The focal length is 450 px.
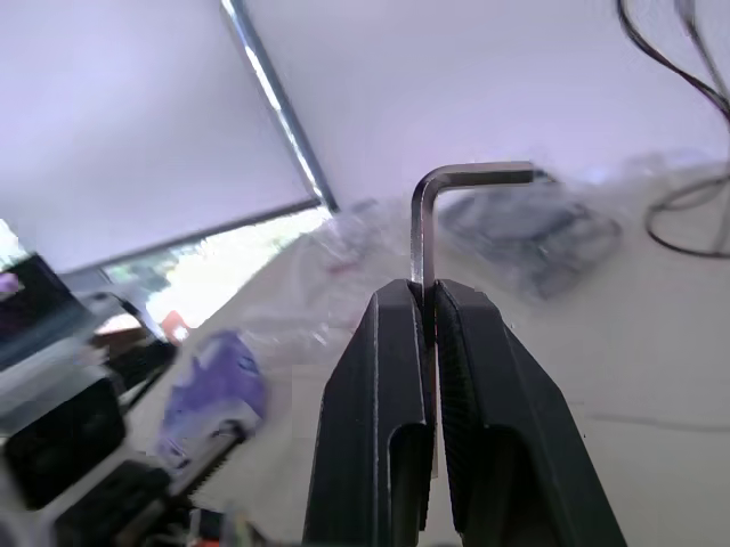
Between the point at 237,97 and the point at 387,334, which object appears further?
the point at 237,97

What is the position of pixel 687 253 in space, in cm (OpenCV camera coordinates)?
(28.5, -1.7, 39.5)

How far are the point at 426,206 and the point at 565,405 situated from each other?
4.9 centimetres

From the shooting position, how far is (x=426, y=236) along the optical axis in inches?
3.85

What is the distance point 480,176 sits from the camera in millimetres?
101

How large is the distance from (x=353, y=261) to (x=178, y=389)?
282 millimetres

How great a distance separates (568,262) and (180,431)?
0.418 m

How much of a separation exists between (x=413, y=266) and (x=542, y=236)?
1.380 ft

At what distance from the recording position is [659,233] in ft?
1.426

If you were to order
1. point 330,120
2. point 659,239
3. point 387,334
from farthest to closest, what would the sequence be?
point 330,120, point 659,239, point 387,334

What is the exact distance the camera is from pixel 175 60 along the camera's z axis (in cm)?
100.5

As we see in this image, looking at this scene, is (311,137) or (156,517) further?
(311,137)

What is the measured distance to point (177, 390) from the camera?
0.497 m

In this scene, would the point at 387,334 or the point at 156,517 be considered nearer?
the point at 387,334

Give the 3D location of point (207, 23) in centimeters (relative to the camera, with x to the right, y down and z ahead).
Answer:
(-31.7, -51.1, 91.8)

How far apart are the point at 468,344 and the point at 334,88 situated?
915 mm

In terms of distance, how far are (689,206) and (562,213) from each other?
11.7cm

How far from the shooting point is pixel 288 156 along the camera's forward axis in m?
1.049

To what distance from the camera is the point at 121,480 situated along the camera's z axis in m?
0.183

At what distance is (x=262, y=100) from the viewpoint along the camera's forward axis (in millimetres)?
978

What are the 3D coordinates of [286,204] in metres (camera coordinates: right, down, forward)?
(-0.189, -0.172, 1.145)

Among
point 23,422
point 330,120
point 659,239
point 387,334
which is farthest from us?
point 330,120

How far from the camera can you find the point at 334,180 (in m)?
1.052
